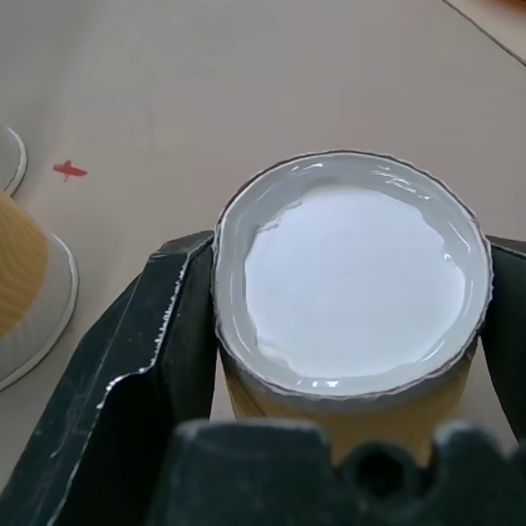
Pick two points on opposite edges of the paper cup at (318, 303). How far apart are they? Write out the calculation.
Physical size ≈ 4.4 cm
Edge pixels: (215, 298), (483, 313)
Apparent size = √((483 - 215)² + (313 - 298)²) = 268 px
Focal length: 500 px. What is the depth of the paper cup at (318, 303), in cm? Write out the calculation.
Distance from the camera = focal length × physical size / apparent size = 500 × 4.4 / 268 = 8.2 cm
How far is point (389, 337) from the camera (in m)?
0.080
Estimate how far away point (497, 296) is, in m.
0.088
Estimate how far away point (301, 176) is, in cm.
10.0
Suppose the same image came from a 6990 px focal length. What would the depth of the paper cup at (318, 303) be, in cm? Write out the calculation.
Distance from the camera = focal length × physical size / apparent size = 6990 × 4.4 / 268 = 114.8 cm
